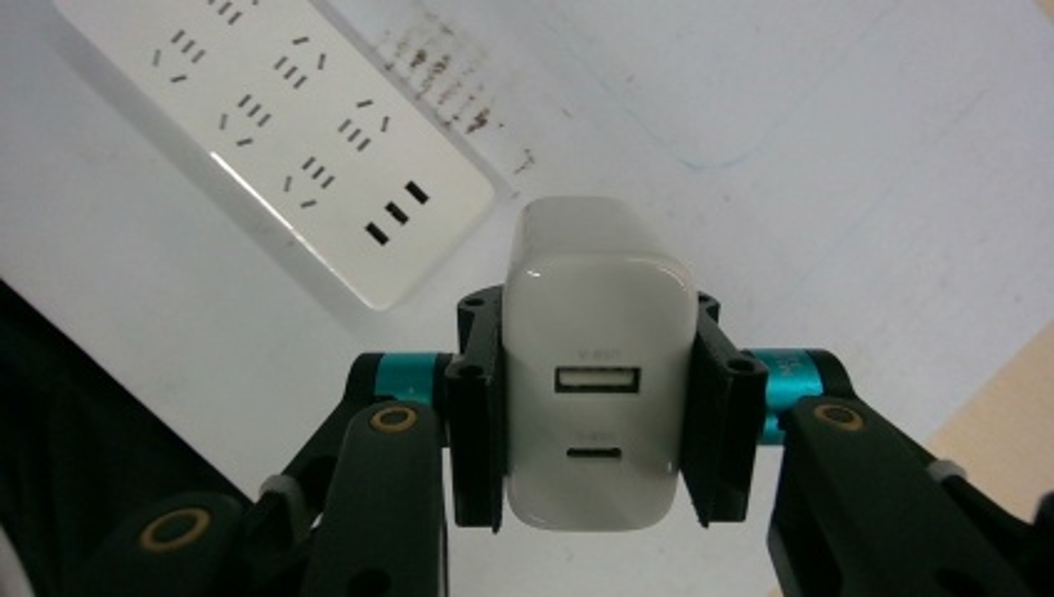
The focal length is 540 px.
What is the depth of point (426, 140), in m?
0.261
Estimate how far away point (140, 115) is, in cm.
28.3
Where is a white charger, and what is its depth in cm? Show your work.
Pixel: (597, 297)
Edge pixels: (508, 363), (687, 363)
Size in the image = 687 - 508 = 179 px
Actual size ≈ 2.9 cm
Distance from the camera = focal length · actual size / size in the image = 540 · 2.9 / 179 = 8.7 cm
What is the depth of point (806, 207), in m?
0.300
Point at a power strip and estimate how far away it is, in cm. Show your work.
Pixel: (247, 68)
Edge pixels: (217, 163), (340, 33)
Size in the image = √((340 - 217)² + (163 - 33)²) = 179 px
Actual size ≈ 8.6 cm
Distance from the camera = focal length · actual size / size in the image = 540 · 8.6 / 179 = 25.9 cm
